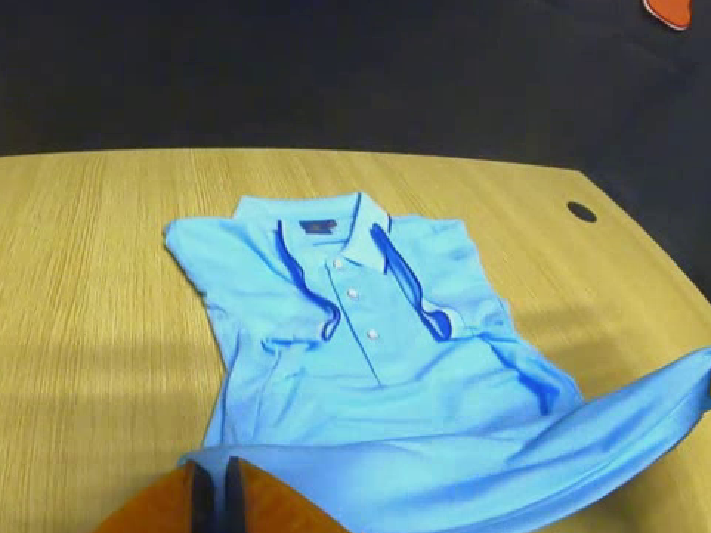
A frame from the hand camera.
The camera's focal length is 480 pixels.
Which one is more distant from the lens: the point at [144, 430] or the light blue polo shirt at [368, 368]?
light blue polo shirt at [368, 368]
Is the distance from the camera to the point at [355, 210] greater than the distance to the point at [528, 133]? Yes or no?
No.
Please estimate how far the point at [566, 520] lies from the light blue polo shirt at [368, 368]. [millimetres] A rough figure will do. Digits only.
214
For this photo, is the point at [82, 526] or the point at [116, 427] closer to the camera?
point at [82, 526]
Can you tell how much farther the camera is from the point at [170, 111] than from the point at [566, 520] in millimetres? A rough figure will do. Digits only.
219
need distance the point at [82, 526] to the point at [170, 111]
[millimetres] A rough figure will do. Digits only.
495
